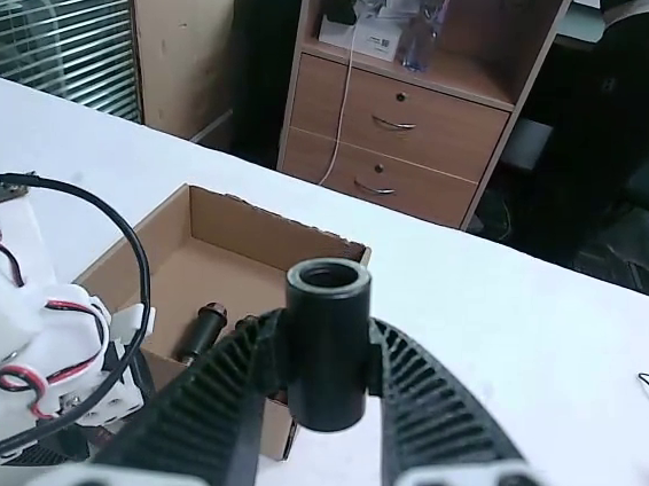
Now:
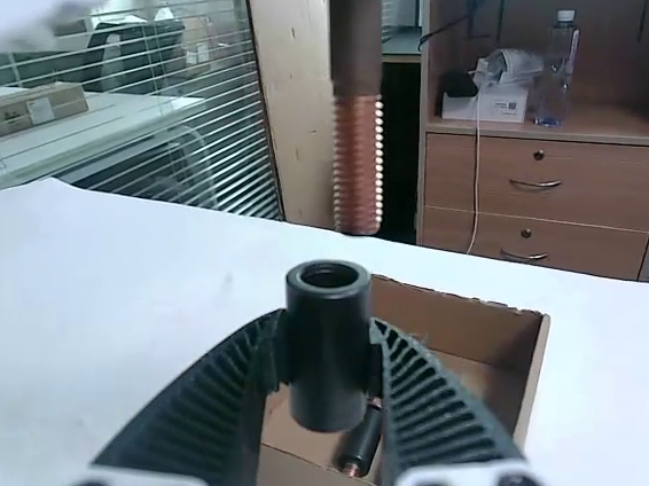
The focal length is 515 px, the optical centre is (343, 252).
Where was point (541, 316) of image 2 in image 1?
[364, 249]
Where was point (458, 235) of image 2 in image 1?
[317, 161]
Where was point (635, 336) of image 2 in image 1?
[432, 270]
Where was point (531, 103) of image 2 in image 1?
[402, 44]
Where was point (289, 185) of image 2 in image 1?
[151, 80]
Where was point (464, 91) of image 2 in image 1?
[344, 17]
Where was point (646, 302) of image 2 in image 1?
[447, 244]
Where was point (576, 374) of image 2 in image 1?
[382, 295]
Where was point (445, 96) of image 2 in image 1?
[324, 19]
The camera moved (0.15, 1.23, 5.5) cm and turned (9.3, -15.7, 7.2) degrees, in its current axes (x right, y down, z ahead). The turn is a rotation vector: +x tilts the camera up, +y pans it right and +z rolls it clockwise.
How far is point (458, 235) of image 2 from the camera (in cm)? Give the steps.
Same point in image 1: (317, 161)
Lens distortion: small
Without the rotation = (317, 161) rotated by (-9.3, 15.7, -7.2) degrees = (453, 240)
Disparity in x = 453 - 458 = -5 px, too small to triangulate
Depth by eye ≈ 165.3 cm
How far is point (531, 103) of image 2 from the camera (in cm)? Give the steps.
Same point in image 1: (402, 44)
Lens distortion: small
Without the rotation = (402, 44) rotated by (-9.3, 15.7, -7.2) degrees = (523, 112)
Disparity in y = 112 - 103 = 9 px, too small to triangulate
Depth by eye ≈ 151.6 cm
